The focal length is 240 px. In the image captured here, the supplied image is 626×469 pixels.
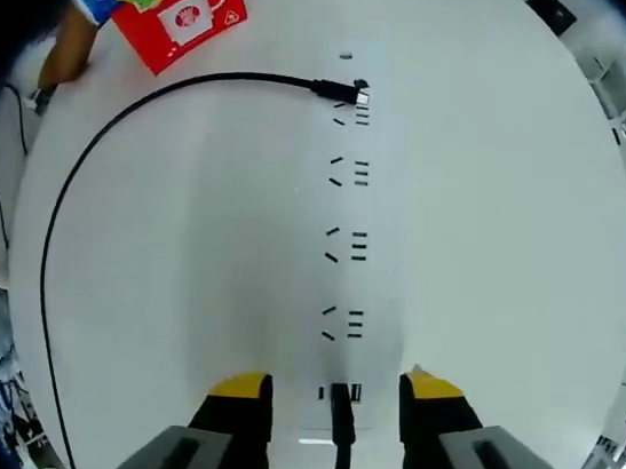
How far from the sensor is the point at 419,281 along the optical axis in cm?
12.7

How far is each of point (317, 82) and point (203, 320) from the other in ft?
0.545

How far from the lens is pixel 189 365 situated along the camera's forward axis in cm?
12.3

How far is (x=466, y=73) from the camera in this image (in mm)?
151

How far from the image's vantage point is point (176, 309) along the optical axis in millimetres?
128

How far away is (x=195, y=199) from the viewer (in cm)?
13.8

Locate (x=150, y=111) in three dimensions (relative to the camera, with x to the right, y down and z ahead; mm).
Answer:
(-139, -107, 152)

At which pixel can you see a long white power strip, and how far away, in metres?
[346,277], 0.128 metres

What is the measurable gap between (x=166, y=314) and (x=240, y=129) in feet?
0.416

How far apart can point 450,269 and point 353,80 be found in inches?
5.70

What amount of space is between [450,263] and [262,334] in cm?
11.8

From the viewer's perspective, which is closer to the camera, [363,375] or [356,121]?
[363,375]

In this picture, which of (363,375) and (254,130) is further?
(254,130)

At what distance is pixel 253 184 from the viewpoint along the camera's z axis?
138 mm

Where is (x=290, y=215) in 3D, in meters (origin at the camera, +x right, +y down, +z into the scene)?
(-0.013, -0.011, 0.134)

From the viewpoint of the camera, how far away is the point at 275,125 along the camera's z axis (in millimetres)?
143

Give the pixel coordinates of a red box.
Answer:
(182, 16)

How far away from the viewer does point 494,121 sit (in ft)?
0.468
